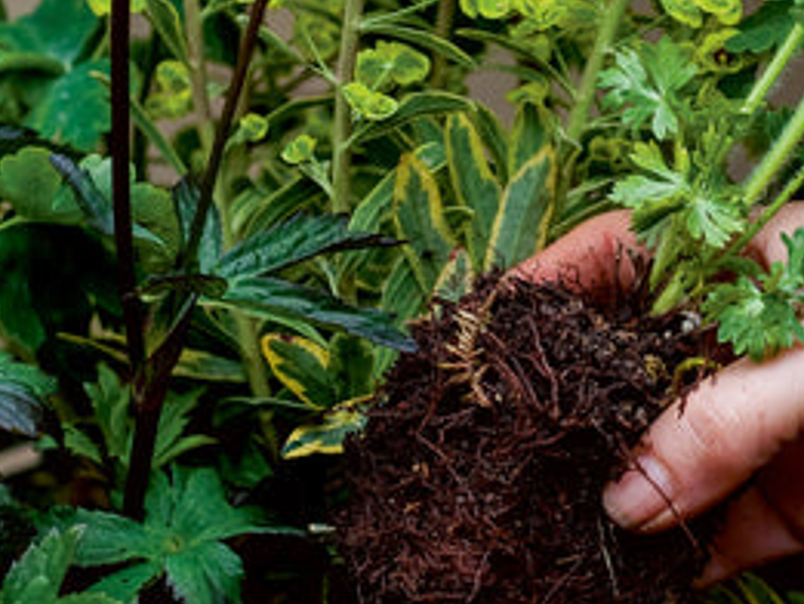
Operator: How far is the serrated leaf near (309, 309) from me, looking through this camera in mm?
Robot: 644 mm
